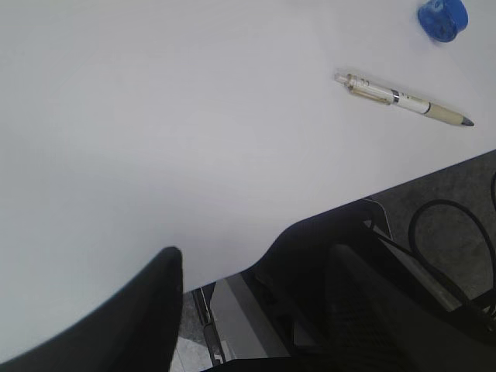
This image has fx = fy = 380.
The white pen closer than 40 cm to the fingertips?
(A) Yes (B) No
A
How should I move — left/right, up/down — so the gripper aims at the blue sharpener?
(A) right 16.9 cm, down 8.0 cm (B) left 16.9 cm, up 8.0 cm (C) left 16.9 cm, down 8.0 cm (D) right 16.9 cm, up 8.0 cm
D
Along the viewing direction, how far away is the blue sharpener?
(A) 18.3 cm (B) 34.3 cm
B
